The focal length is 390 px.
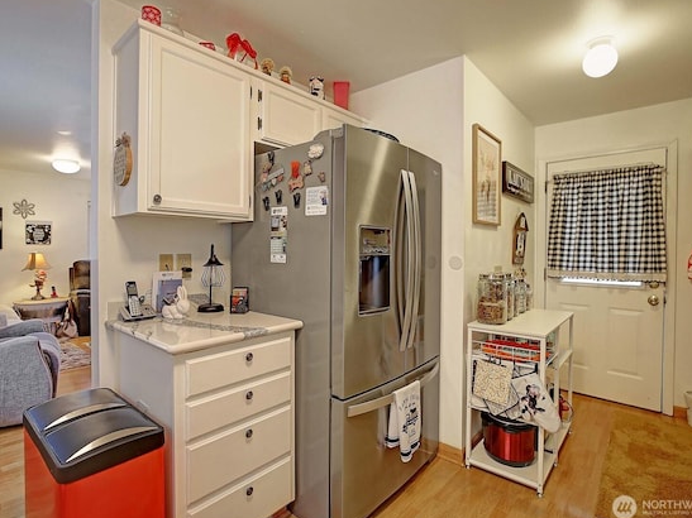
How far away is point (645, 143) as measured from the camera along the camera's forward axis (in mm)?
3257

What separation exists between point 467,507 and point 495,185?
6.47 ft

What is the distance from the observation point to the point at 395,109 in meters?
2.66

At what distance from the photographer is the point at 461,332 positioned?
239 centimetres

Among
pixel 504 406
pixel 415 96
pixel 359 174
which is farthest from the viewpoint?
pixel 415 96

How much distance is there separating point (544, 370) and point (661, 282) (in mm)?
1861

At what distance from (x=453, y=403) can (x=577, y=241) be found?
6.68 ft

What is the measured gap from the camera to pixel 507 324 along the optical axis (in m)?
2.40

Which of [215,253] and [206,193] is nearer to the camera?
[206,193]

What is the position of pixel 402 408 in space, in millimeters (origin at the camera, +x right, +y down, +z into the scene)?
(276, 741, 1944)

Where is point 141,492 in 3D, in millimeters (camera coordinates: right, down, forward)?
(-709, 805, 1303)

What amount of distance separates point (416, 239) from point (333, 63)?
4.15 feet

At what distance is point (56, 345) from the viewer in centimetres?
320

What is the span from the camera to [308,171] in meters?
1.80

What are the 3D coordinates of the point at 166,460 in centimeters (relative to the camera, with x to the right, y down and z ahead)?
(-69, 77, 145)

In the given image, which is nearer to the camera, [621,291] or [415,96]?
[415,96]

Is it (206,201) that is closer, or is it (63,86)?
(206,201)

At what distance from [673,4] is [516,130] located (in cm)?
135

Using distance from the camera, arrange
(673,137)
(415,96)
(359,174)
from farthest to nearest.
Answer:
(673,137) → (415,96) → (359,174)

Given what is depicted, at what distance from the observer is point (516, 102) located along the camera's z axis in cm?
315

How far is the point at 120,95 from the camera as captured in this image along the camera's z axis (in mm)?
1712

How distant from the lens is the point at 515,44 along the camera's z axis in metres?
2.24

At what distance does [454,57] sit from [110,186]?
2051 mm
